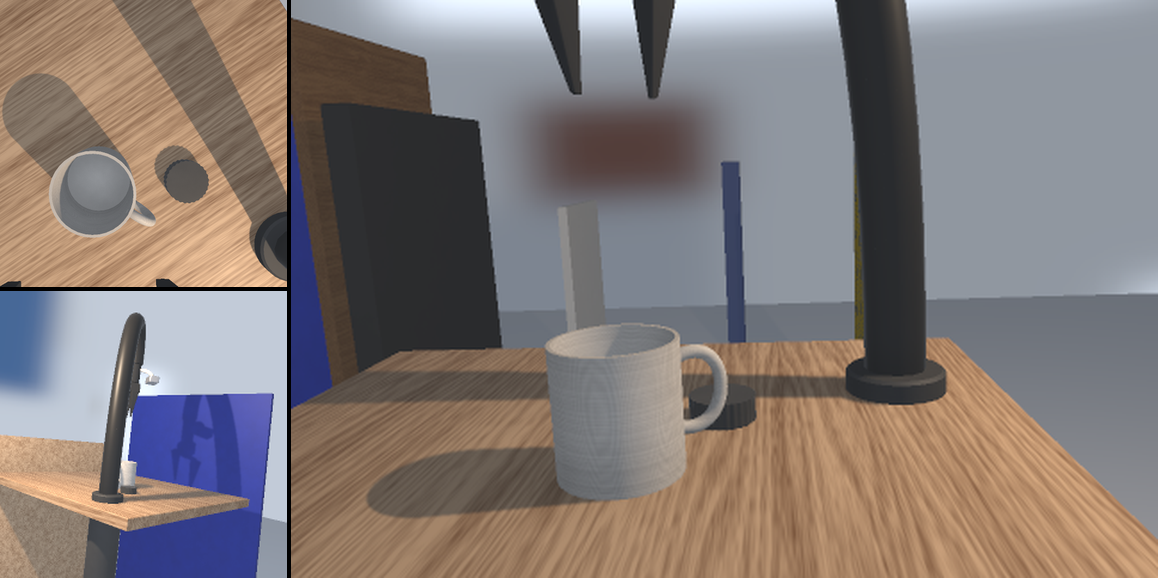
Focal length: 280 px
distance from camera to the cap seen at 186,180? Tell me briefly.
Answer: Approximately 14.7 inches.
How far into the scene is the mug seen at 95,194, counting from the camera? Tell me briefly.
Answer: 15.0 inches, roughly.
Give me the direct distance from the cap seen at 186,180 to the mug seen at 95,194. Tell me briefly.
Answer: I get 4.8 inches.
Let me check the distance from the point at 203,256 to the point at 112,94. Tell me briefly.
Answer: Around 10.1 inches, point to point.
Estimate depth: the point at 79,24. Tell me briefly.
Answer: The camera is 14.7 inches from the point at 79,24.
